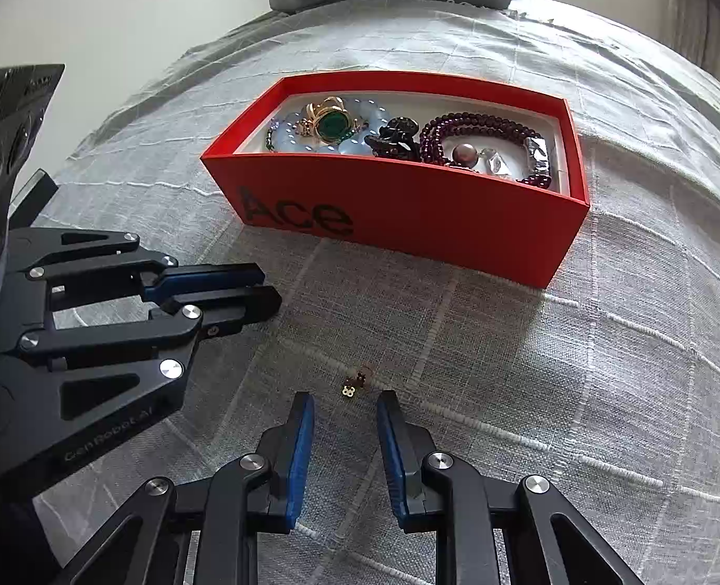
Query: Work out how far the spot at pixel column 528, row 100 is from the camera's viewpoint. Answer in cm.
Result: 14
Query: Is the distance from the camera to the spot at pixel column 408, row 197 greater than the distance to the spot at pixel column 470, row 479? Return a boolean.
Result: true
Query: Compute the depth of the spot at pixel column 433, row 520 in camera coordinates. Answer in cm.
Result: 6
Query: The spot at pixel column 264, row 516 and the spot at pixel column 418, row 554: which is further from the camera?
Result: spot at pixel column 418, row 554
